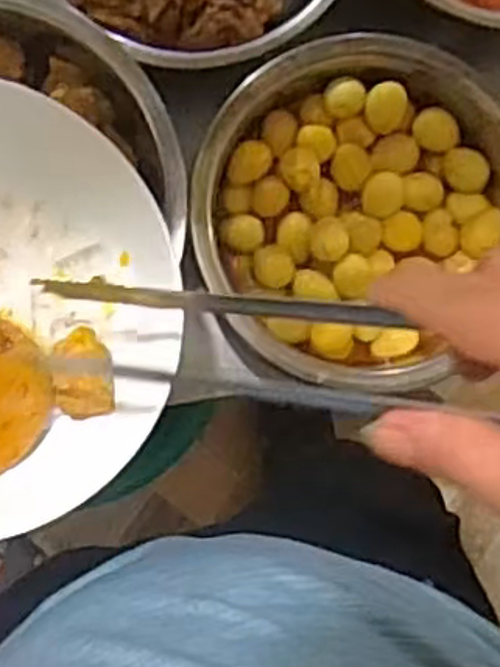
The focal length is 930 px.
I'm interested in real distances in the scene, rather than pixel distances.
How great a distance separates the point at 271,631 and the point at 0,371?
0.17m

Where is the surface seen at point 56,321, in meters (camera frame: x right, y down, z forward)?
(-0.090, -0.005, 0.423)

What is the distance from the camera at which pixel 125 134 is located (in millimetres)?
551

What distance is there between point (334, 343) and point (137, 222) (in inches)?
5.91

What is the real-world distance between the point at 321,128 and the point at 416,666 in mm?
315

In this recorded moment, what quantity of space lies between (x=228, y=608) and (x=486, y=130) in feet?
1.05

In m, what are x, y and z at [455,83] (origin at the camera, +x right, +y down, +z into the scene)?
(0.112, -0.138, 0.527)

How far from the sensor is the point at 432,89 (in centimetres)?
53.3

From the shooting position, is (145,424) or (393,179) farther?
(393,179)

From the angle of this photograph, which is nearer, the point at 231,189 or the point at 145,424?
the point at 145,424

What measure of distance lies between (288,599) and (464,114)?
310 mm

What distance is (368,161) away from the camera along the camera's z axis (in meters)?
0.54

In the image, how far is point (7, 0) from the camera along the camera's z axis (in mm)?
502

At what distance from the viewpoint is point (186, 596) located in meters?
0.35

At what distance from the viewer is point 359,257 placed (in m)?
0.54

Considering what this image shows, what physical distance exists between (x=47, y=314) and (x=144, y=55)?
0.18m

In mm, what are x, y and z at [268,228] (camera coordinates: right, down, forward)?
(10, -61, 543)

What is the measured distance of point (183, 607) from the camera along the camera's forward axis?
347 mm

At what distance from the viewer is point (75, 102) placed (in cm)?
51.7

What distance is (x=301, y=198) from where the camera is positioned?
1.755 feet
